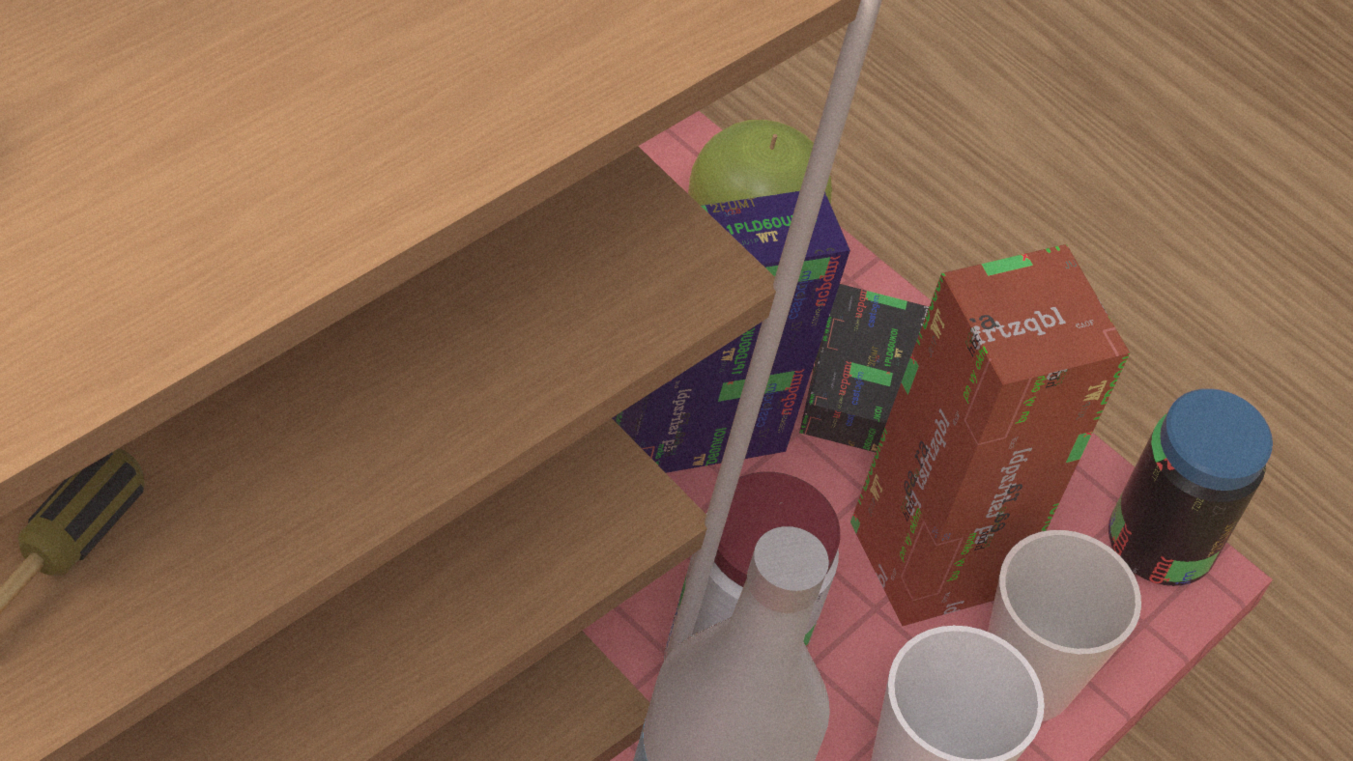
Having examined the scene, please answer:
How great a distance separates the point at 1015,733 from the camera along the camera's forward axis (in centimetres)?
132.0

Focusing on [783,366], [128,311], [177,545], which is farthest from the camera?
[783,366]

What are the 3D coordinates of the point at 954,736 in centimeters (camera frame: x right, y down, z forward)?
(13.8, 17.7, 137.1)

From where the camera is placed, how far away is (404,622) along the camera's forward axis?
46.35 inches

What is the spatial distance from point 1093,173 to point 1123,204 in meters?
0.044

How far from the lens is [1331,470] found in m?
2.467

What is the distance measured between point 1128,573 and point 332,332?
49.6cm

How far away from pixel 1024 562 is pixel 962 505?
0.196ft

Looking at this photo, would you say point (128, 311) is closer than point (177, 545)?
Yes

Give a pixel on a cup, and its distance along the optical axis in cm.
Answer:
(1064, 609), 142.0 cm

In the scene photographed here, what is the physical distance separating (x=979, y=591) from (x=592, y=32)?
597 millimetres

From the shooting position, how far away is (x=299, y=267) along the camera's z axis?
84.5cm

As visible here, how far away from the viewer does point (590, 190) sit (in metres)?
1.107

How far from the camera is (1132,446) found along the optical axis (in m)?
2.449

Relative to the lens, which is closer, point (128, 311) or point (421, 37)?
point (128, 311)

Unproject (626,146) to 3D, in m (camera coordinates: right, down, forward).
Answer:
(-0.016, -0.077, 0.911)

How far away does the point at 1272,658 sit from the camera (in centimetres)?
233.9

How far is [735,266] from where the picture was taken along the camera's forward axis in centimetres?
109.6

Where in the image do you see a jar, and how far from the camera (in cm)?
(1191, 487), 140.8 cm
